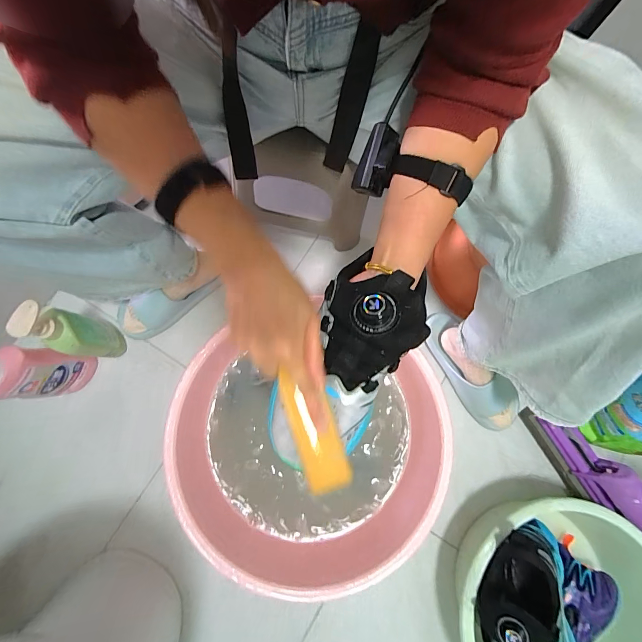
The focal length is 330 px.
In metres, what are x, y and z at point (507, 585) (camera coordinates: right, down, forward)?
(0.305, 0.433, 0.574)

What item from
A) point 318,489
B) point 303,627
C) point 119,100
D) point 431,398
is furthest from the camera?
point 303,627

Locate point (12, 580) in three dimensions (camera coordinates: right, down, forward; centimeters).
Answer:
(-52.3, 43.8, 57.0)

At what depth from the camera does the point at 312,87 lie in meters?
0.361

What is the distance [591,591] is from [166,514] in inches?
30.84

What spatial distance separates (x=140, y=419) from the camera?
2.230ft

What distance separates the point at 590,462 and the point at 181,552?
2.624 ft

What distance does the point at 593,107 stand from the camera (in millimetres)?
287

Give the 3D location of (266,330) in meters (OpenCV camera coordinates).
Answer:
(-0.045, 0.007, 0.271)

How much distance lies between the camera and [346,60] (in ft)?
1.095

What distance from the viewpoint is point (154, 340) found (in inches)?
27.82

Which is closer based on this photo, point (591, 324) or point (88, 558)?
point (591, 324)

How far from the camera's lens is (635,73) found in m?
0.285

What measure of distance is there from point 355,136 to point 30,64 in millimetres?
326

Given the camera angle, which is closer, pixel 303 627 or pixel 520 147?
pixel 520 147

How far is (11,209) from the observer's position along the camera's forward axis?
1.121ft

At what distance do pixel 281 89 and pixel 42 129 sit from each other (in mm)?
261

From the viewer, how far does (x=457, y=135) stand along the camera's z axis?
293mm

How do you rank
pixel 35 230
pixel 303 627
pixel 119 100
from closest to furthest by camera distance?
pixel 119 100
pixel 35 230
pixel 303 627

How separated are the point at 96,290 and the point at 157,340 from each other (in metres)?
0.161

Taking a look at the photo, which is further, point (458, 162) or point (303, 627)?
point (303, 627)

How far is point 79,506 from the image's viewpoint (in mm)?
630

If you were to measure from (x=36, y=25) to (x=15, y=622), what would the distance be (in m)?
0.815
